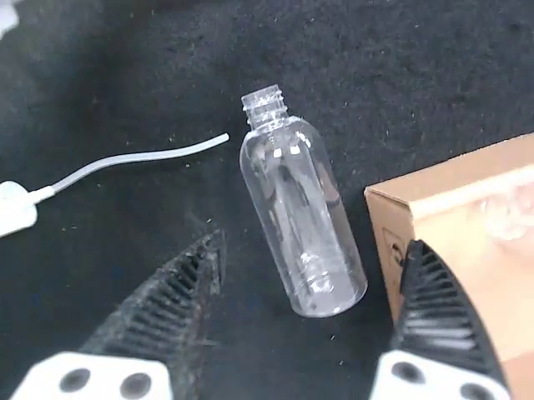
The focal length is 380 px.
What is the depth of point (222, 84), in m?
0.196
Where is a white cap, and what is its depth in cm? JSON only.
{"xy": [15, 207], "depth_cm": 19.2}
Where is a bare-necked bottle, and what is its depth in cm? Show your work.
Location: (300, 226)
Edge pixels: (260, 90), (334, 314)
Apparent span = √((334 − 260)² + (314 − 90)²) = 236 px
Real span ≈ 11.7 cm
Distance from the camera = focal length × real span / apparent span = 380 × 11.7 / 236 = 18.8 cm
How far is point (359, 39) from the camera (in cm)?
20.0
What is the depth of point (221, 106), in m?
0.198
